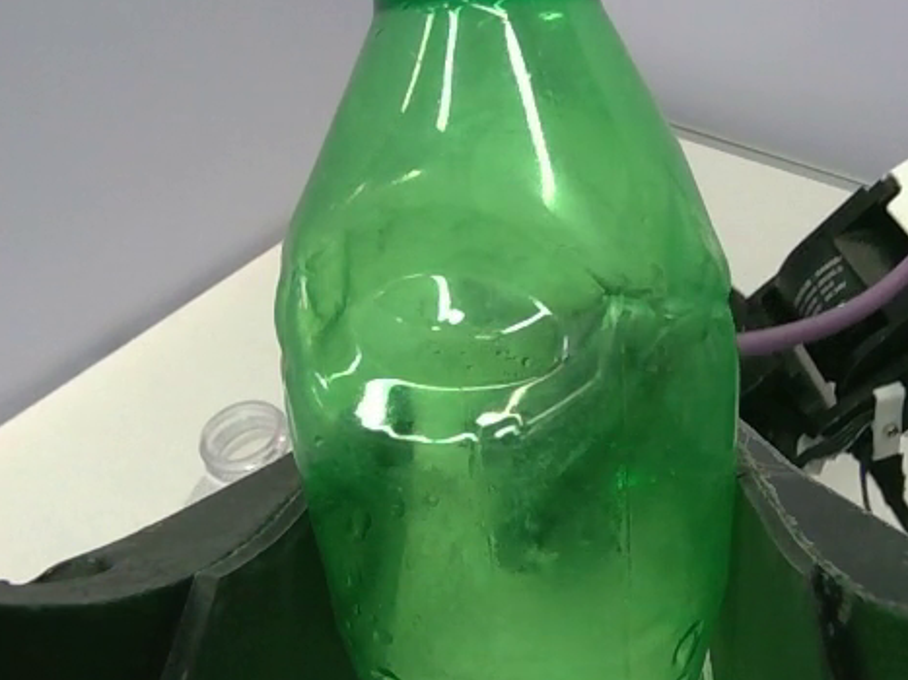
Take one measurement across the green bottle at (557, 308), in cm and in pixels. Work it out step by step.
Physical size ≈ 4.8 cm
Opposite edges: (277, 308), (728, 308)
Size in the image = 728 - 277 = 451 px
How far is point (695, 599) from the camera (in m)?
0.034
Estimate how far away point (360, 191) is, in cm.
8.3
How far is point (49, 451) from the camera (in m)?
0.651
